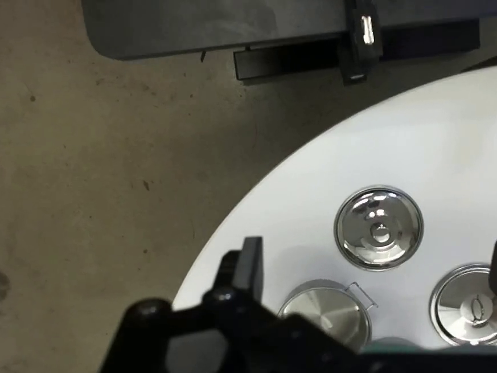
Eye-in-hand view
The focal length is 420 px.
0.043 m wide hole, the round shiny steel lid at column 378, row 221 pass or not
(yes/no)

no

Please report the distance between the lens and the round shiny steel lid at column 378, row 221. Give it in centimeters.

45.0 cm

